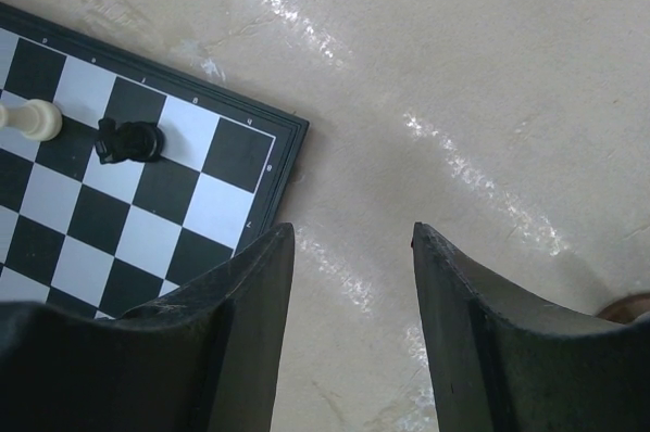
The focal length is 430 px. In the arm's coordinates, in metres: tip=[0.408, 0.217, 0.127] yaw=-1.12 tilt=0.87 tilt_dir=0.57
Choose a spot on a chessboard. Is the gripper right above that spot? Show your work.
Chessboard: pixel (100, 239)
Where the gripper would land: (378, 208)
Error right in the image: about -0.172 m
Error up in the image: about -0.021 m
Image right, in the arm's axes = (cos(yaw), sin(yaw)) = (cos(-1.12), sin(-1.12)) = (0.436, -0.900)
Image up, in the arm's axes = (-sin(yaw), cos(yaw)) = (0.900, 0.436)
Move = error right * image right + error up * image up = -0.172 * (0.436, -0.900) + (-0.021) * (0.900, 0.436) = (-0.094, 0.146) m
Goal = tip + move = (0.408, 0.217) + (-0.094, 0.146) = (0.314, 0.363) m
Distance to move = sqrt((-0.094)^2 + 0.146^2) = 0.174 m
Lined up (within 0.02 m)? 0.174 >= 0.02, so no
